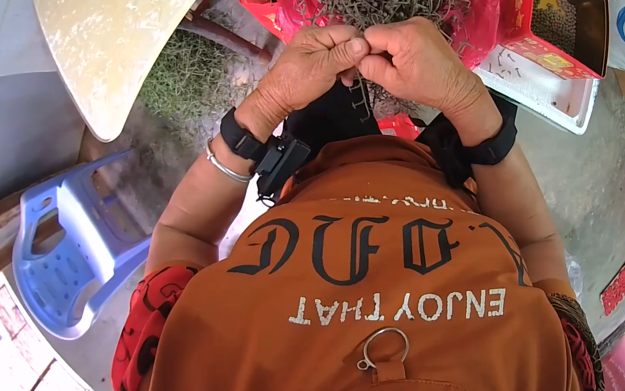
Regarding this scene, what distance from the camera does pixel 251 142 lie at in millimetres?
261

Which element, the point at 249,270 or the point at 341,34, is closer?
the point at 249,270

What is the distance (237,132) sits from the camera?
25.6cm

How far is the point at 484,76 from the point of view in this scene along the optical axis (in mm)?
328

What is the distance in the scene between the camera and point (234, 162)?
268mm

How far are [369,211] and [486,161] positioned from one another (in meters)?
0.129

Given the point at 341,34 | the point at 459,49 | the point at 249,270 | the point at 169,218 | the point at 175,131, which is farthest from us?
the point at 175,131

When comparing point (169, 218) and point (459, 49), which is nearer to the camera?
point (169, 218)

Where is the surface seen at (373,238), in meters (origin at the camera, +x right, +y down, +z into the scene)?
(0.044, 0.032, 0.190)

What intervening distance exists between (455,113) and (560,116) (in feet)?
1.073

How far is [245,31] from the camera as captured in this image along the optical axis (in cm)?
82.7

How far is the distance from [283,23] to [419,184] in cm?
31.8

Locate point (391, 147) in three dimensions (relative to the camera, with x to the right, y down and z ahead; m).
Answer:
(0.103, -0.063, 0.339)

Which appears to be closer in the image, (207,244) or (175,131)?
(207,244)

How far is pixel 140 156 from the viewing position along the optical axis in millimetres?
1105

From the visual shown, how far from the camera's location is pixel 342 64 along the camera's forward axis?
0.220 m

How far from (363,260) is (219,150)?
18.0 cm

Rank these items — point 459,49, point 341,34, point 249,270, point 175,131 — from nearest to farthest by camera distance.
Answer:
1. point 249,270
2. point 341,34
3. point 459,49
4. point 175,131

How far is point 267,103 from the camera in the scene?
244 millimetres

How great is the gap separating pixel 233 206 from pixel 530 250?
0.320 metres

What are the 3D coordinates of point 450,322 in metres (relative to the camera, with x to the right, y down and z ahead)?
(0.083, 0.081, 0.138)

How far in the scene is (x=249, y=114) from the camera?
0.815 ft

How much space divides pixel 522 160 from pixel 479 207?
76 millimetres
